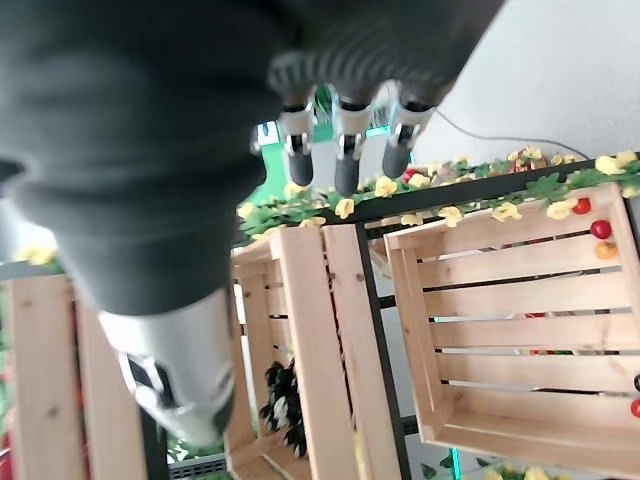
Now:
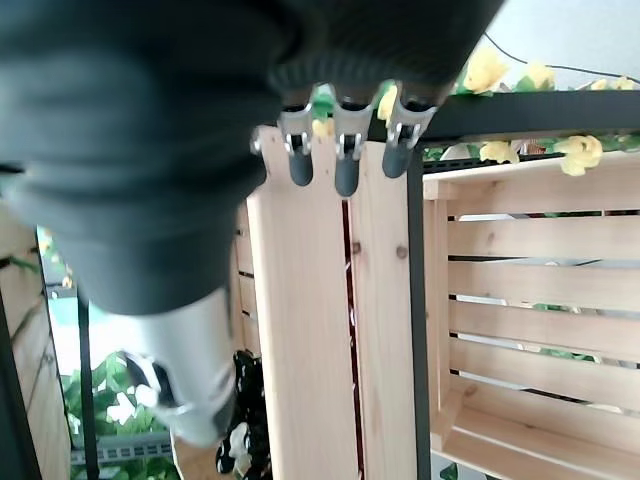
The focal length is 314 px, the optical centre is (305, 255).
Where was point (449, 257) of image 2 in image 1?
[423, 289]
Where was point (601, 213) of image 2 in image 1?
[518, 245]
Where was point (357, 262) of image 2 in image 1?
[334, 284]
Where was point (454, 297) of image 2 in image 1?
[432, 319]
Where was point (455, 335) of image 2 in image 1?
[440, 350]
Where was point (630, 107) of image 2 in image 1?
[476, 189]
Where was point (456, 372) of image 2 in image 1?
[446, 382]
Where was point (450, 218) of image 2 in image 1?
[419, 260]
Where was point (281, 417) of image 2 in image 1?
[303, 357]
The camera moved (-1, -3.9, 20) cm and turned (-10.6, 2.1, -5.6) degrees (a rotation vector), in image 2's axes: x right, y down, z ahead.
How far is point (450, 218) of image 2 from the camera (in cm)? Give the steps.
Match in image 1: (419, 260)
Lens distortion: small
With the camera's turn undone = (419, 260) rotated by (10.6, -2.1, 5.6) degrees = (409, 212)
Shift in x = 409 - 450 = -41 px
Pixels from centre = 409 - 305 = 104 px
Depth = (focal length · move right - pixels from centre · move ahead) / shift = (314 · (-1) - 104 · 20) / (-41) = (-314 - 2080) / (-41) = -2394 / (-41) = 58.4 cm
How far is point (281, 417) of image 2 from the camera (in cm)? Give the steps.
Match in image 1: (303, 357)
Lens distortion: small
With the camera's turn undone = (303, 357) rotated by (10.6, -2.1, 5.6) degrees = (285, 295)
Shift in y = 295 - 417 = -122 px
Pixels from centre = 295 - 255 = 40 px
Depth = (focal length · move down - pixels from centre · move ahead) / shift = (314 · (-3.9) - 40 · 20) / (-122) = (-1224.6 - 800) / (-122) = -2024.6 / (-122) = 16.6 cm
